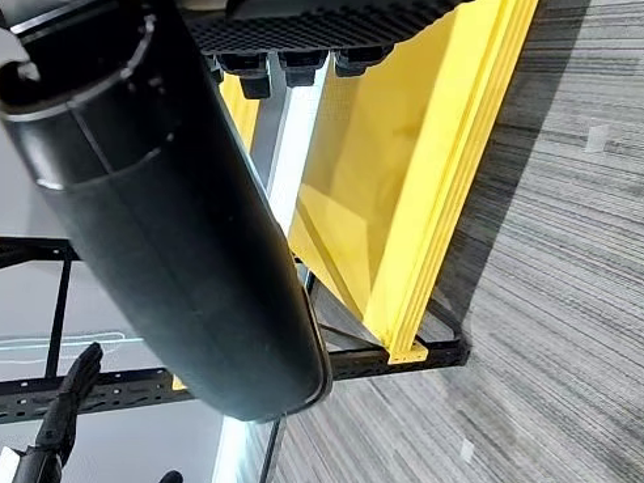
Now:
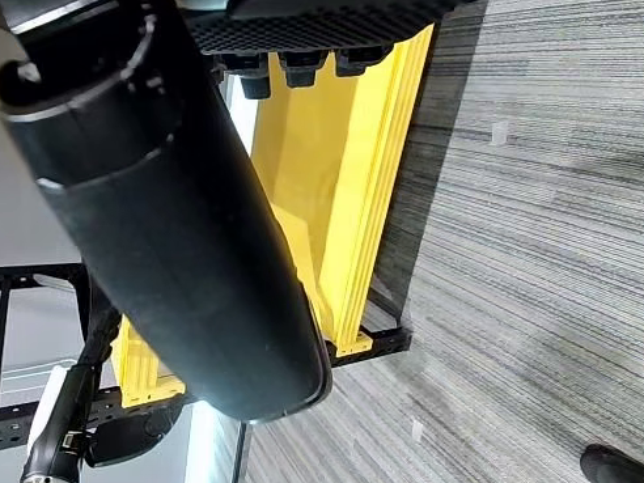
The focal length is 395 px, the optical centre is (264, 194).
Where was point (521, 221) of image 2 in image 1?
[614, 239]
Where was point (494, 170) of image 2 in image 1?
[586, 180]
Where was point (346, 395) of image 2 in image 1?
[389, 404]
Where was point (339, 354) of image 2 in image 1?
[391, 361]
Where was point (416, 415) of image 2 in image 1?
[468, 434]
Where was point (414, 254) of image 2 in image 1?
[481, 264]
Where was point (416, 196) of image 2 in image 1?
[490, 202]
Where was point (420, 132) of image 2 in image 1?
[502, 132]
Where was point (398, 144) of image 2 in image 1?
[478, 144]
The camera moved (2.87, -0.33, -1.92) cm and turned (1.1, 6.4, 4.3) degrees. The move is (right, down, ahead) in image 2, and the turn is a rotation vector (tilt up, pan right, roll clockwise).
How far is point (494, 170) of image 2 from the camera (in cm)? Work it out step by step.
Same point in image 1: (586, 180)
Lens distortion: small
Corrected for the turn = (586, 180) rotated by (-1.1, -6.4, -4.3) degrees = (517, 168)
Disparity in x = 517 - 494 = 23 px
Pixels from centre = 517 - 264 = 253 px
Depth = (focal length * move right - pixels from centre * move ahead) / disparity = (395 * 2.87 - 253 * (-1.92)) / 23 = (1133.65 - (-485.76)) / 23 = 1619.41 / 23 = 70.4 cm
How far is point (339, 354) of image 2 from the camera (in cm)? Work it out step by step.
Same point in image 1: (391, 361)
Lens distortion: small
Corrected for the turn = (391, 361) rotated by (-1.1, -6.4, -4.3) degrees = (357, 357)
Disparity in x = 357 - 339 = 18 px
Pixels from centre = 357 - 264 = 93 px
Depth = (focal length * move right - pixels from centre * move ahead) / disparity = (395 * 2.87 - 93 * (-1.92)) / 18 = (1133.65 - (-178.56)) / 18 = 1312.21 / 18 = 72.9 cm
